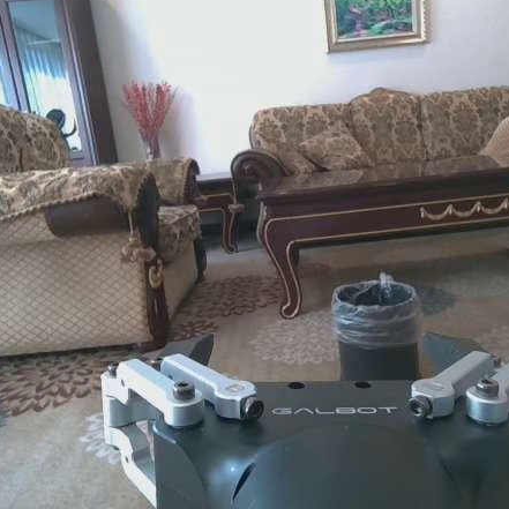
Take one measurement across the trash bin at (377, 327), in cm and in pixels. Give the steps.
True size ≈ 21.5 cm
Edges: (334, 327), (418, 327)
Apparent size = 418 - 334 = 84 px
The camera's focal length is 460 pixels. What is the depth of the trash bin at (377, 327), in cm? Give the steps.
Depth = focal length × true size / apparent size = 460 × 21.5 / 84 = 117.7 cm
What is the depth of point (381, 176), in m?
1.868
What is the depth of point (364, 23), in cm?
355.6
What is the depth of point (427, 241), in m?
2.818
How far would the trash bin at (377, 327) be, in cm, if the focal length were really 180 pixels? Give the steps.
Depth = focal length × true size / apparent size = 180 × 21.5 / 84 = 46.1 cm
